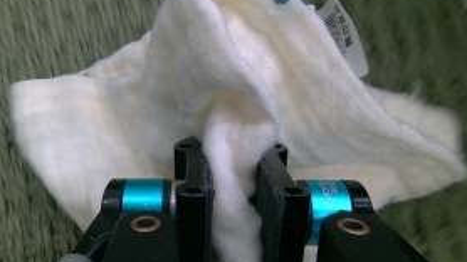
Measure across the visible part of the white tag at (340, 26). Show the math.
Real size ~ 3.4 cm
Edges: (326, 2), (367, 70)
Size in pixels = sqrt((367 - 326)**2 + (70 - 2)**2) = 79 px
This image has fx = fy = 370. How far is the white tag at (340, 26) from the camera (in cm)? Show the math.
Distance = focal length * real size / size in pixels = 370 * 3.4 / 79 = 15.9 cm
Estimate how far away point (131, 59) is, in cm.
14.5
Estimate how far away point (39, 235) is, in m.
0.14
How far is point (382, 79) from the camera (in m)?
0.15
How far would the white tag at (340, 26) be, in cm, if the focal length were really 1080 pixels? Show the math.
Distance = focal length * real size / size in pixels = 1080 * 3.4 / 79 = 46.5 cm
